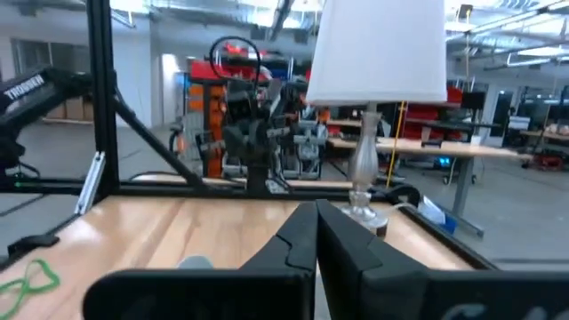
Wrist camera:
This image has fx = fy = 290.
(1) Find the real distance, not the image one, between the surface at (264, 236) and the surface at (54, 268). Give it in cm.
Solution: approx 31.8 cm
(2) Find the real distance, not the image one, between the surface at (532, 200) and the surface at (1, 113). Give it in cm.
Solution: approx 479.3 cm
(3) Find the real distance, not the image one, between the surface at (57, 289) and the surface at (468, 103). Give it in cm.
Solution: approx 437.0 cm
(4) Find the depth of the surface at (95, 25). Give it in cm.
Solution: Maybe 59.5 cm.
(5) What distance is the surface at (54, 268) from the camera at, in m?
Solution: About 0.400 m.
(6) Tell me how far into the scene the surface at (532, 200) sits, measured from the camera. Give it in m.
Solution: Approximately 3.584 m.
